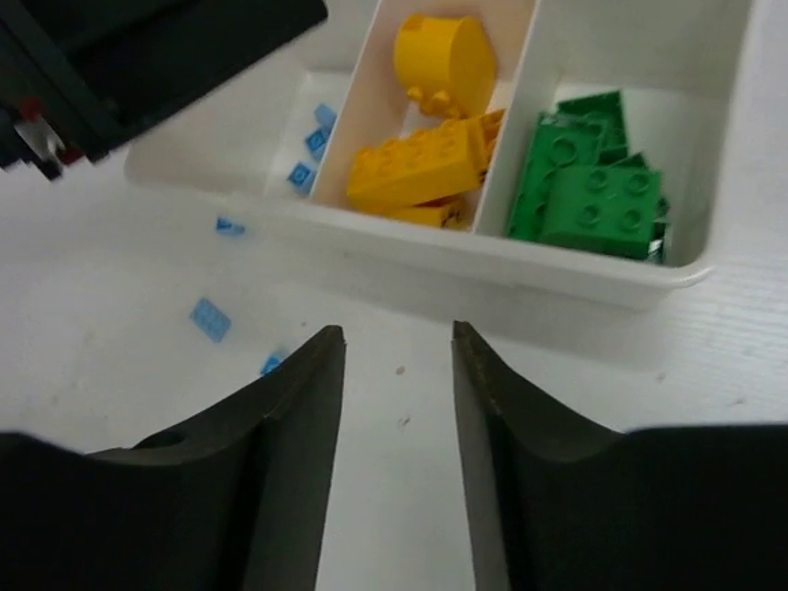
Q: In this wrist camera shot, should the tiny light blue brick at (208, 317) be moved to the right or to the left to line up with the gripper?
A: right
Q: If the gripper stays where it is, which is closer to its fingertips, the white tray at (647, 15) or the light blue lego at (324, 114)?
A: white tray
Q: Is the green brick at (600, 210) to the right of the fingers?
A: yes
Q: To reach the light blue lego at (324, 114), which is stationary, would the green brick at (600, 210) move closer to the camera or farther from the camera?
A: farther
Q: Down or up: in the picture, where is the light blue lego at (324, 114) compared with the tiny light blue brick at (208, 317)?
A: up
